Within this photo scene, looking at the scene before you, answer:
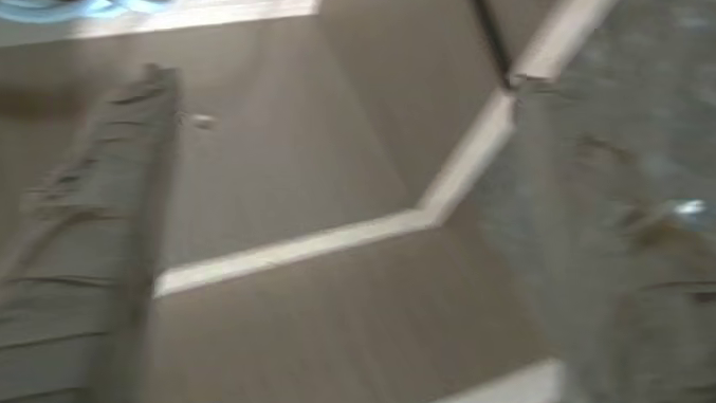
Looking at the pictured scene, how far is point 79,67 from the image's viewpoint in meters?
0.288

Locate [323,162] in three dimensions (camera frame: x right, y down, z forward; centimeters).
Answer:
(-1.7, -1.8, 31.0)

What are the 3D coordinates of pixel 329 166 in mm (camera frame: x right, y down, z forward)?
(-14, -16, 310)

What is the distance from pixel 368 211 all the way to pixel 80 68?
5.62 inches

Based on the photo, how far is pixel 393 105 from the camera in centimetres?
30.7

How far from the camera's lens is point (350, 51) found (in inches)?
12.81

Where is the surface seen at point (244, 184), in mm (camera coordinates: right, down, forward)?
(-50, -8, 293)

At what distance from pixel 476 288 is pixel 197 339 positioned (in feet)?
0.419

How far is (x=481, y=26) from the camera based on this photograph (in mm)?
249

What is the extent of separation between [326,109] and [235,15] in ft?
0.213

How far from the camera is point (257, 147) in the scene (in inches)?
11.90

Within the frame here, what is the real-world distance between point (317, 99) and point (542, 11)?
12.7cm

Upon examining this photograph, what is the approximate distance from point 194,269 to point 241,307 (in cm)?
2.5

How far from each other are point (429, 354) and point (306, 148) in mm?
104

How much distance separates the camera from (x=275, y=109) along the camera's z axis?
12.32 inches

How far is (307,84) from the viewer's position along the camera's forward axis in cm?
32.5

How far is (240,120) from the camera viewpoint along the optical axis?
30.5 centimetres

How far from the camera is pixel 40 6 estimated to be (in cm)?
25.5
